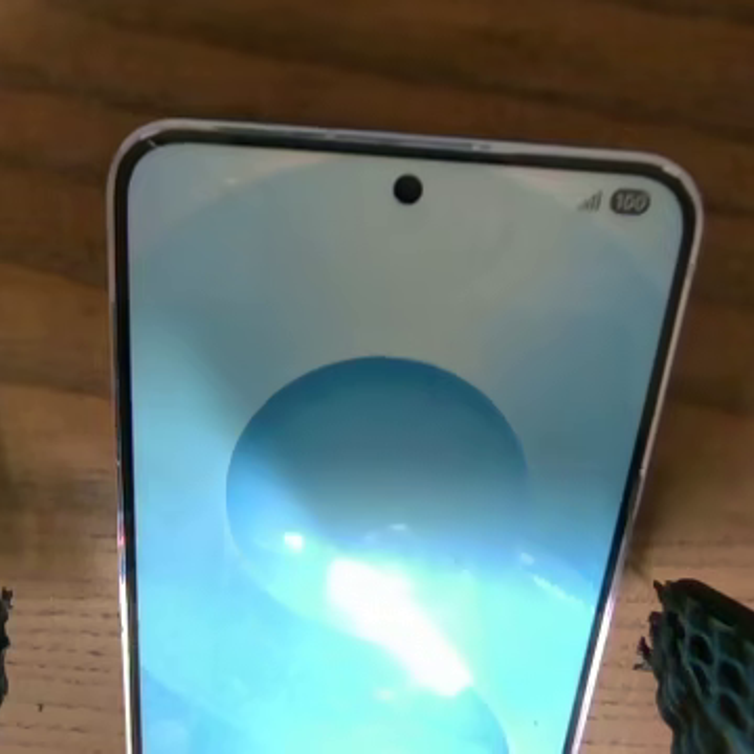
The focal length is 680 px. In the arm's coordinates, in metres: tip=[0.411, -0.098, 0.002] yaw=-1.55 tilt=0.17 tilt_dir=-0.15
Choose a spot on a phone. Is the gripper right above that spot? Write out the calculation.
Phone: pixel (380, 419)
Spot straight below the gripper: (316, 602)
Gap right in the image: about 0.009 m
Gap up in the image: about 0.028 m
Image right, in the arm's axes = (cos(yaw), sin(yaw)) = (cos(-1.55), sin(-1.55)) = (0.021, -1.000)
Image up, in the arm's axes = (-sin(yaw), cos(yaw)) = (1.000, 0.021)
Move = gap right * image right + gap up * image up = 0.009 * (0.021, -1.000) + 0.028 * (1.000, 0.021) = (0.028, -0.008) m
Target = tip + move = (0.411, -0.098) + (0.028, -0.008) = (0.439, -0.106) m
Length of the move = sqrt(0.028^2 + (-0.008)^2) = 0.029 m
Lined up (within 0.02 m)? 0.029 >= 0.02, so no
